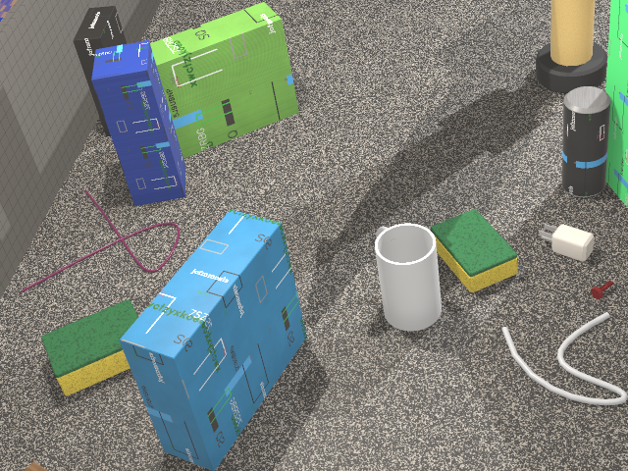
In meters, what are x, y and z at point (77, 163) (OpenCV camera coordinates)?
(-0.345, -0.105, 1.447)

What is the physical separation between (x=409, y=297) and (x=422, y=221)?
7.57 inches

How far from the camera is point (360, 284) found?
1176 millimetres

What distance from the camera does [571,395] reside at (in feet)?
3.294

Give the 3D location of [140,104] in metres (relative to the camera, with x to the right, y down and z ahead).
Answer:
(-0.217, -0.164, 1.246)

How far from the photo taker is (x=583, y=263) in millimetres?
1148

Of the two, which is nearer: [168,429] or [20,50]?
[168,429]

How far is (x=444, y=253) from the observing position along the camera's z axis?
1172 millimetres

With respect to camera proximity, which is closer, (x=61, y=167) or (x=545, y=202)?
(x=545, y=202)

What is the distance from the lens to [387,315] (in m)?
1.117

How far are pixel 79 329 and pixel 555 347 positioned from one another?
1.738ft

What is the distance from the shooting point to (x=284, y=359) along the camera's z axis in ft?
3.564

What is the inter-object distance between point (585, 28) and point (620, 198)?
270mm

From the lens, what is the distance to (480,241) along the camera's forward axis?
45.39 inches

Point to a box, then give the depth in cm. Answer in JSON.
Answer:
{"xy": [217, 338], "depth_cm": 95.0}

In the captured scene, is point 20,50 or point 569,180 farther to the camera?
point 20,50

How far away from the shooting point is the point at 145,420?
3.506ft

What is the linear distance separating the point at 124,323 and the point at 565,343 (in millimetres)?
489
